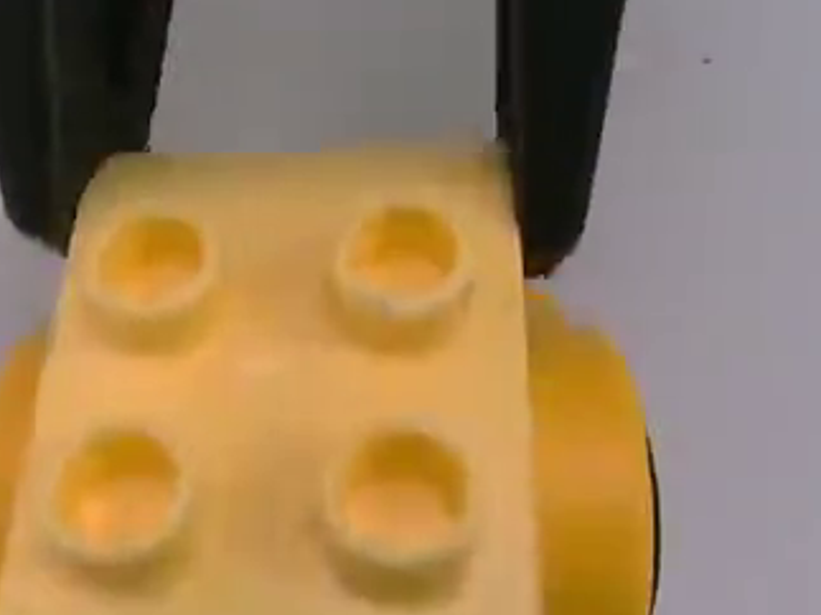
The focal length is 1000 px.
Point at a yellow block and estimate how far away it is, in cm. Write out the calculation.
Location: (275, 496)
Edges: (34, 434), (529, 434)
Apparent size = 529 - 34 = 495 px
Real size ≈ 3.4 cm
Distance = focal length · real size / apparent size = 1000 · 3.4 / 495 = 6.9 cm
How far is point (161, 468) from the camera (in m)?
0.069
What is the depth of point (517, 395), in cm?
6.9
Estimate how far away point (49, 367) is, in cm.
7.2
